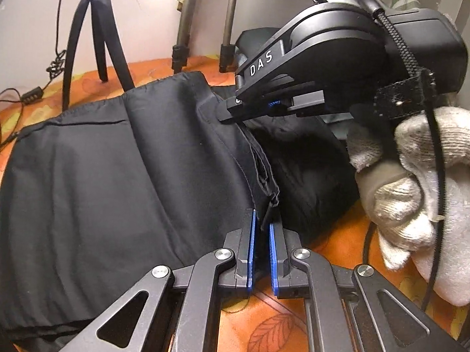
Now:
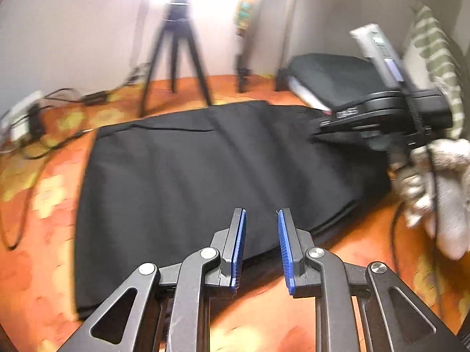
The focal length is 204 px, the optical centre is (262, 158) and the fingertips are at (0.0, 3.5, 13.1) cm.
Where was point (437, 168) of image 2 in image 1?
[448, 161]
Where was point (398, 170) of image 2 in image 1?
[366, 170]
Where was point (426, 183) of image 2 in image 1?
[426, 192]
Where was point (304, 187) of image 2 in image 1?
[227, 194]
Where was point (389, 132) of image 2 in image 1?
[346, 106]
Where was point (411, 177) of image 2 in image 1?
[396, 182]
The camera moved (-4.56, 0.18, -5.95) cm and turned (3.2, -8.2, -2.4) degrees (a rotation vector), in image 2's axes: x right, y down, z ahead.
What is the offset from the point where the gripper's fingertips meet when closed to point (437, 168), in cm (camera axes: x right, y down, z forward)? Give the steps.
Same point in image 1: (448, 161)
Lens distortion: too large to triangulate
Estimated depth ≈ 12.5 cm
Right of the camera ≈ 14.8 cm
Down from the camera ≈ 0.8 cm
Offset = (right, down, depth) - fingertips = (14.8, 0.8, 12.5) - (0.0, 3.5, 13.1) = (14.8, -2.7, -0.6) cm
Would closing now pinch that exact spot? no
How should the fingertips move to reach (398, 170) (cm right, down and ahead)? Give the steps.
Same point in image 1: (366, 170)
Lens distortion: too large to triangulate
Estimated depth ≈ 16.4 cm
Right of the camera ≈ 13.1 cm
Down from the camera ≈ 1.1 cm
Offset = (right, down, depth) - fingertips = (13.1, 1.1, 16.4) - (0.0, 3.5, 13.1) = (13.1, -2.4, 3.3) cm
Would closing now pinch that exact spot? no
